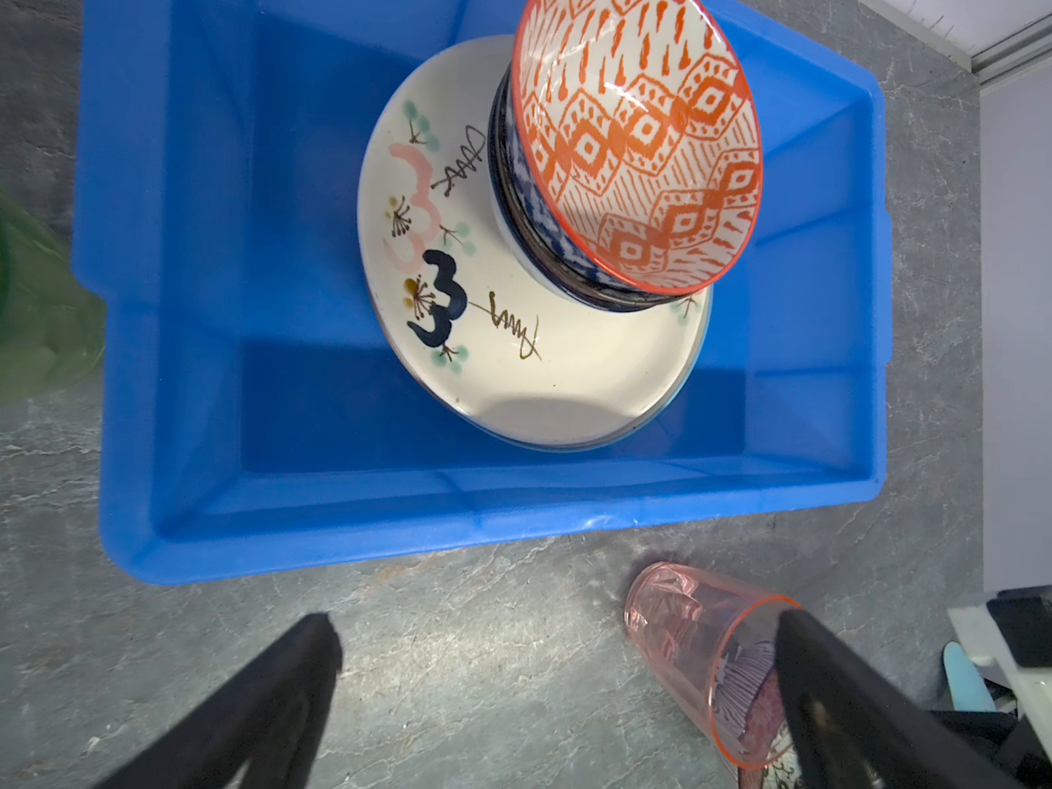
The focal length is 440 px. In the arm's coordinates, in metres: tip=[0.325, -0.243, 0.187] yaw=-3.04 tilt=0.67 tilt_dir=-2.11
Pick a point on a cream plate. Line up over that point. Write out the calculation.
Cream plate: pixel (523, 356)
Going straight down, the gripper lands at: (452, 549)
Gap right in the image ≈ 0.052 m
Gap up in the image ≈ 0.075 m
Image right, in the arm's axes = (cos(yaw), sin(yaw)) = (cos(-3.04), sin(-3.04)) = (-0.995, -0.101)
Image up, in the arm's axes = (-sin(yaw), cos(yaw)) = (0.101, -0.995)
Move = gap right × image right + gap up × image up = 0.052 × (-0.995, -0.101) + 0.075 × (0.101, -0.995) = (-0.044, -0.080) m
Target = tip + move = (0.325, -0.243) + (-0.044, -0.080) = (0.281, -0.323) m
Distance to move = √((-0.044)² + (-0.080)²) = 0.091 m
Lined up before moving (within 0.02 m)? 0.091 ≥ 0.02, so no
